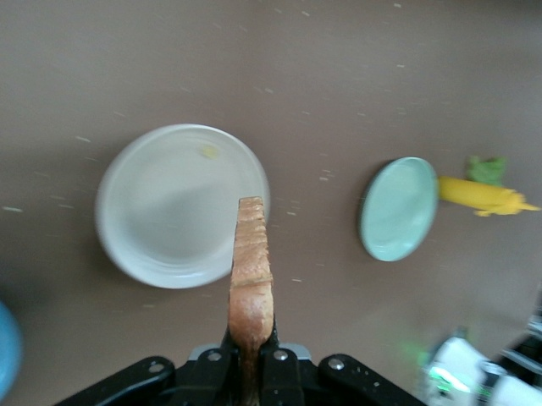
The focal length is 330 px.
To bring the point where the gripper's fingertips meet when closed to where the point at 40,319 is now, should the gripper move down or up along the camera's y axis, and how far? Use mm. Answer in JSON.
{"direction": "down", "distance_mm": 59}

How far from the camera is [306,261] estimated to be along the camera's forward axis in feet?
1.768

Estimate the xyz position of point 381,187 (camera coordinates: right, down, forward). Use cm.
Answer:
(18.8, -3.4, 57.3)

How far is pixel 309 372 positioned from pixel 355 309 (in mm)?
568

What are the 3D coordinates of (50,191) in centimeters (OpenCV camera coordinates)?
(-22.4, -1.5, 32.5)

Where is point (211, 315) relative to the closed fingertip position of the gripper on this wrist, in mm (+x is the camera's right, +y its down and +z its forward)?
(-79, 92, 302)

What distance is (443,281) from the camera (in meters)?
0.809

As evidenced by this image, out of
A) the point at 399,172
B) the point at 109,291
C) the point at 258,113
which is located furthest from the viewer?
the point at 399,172

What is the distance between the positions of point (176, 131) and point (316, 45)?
0.752ft

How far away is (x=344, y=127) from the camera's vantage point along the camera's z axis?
508 millimetres

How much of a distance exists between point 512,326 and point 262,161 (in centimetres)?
126.5

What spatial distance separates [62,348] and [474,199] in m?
0.684

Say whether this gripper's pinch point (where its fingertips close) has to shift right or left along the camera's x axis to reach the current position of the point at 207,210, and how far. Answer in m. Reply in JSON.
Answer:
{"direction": "left", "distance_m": 0.072}

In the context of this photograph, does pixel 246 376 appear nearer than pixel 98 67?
Yes

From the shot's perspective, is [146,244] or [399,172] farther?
[399,172]

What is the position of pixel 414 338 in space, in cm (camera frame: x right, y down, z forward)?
(34.9, 32.8, 80.9)

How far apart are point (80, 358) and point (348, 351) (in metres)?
0.492

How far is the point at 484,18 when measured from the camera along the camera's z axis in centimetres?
62.5

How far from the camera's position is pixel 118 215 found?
1.173 ft

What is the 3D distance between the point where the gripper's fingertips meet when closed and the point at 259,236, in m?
0.048

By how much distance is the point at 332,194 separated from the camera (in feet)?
1.741

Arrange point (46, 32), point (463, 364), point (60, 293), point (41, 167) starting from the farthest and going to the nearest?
1. point (463, 364)
2. point (60, 293)
3. point (41, 167)
4. point (46, 32)

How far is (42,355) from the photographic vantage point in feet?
1.181

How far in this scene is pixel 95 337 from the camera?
38.6 cm

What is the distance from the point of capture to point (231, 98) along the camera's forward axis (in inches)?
15.80

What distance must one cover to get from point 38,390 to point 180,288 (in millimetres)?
185

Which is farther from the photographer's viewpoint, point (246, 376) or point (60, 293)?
point (60, 293)
